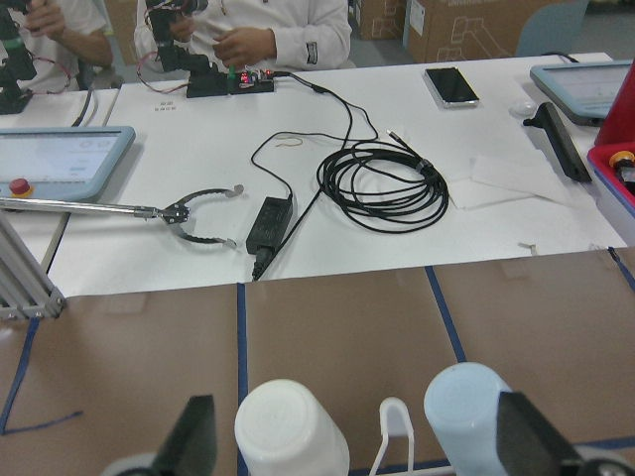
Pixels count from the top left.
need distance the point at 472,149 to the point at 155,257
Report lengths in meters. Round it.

0.60 meters

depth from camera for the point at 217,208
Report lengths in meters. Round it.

0.78 meters

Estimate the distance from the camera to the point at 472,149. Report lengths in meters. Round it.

0.88 meters

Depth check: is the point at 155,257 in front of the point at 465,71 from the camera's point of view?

yes

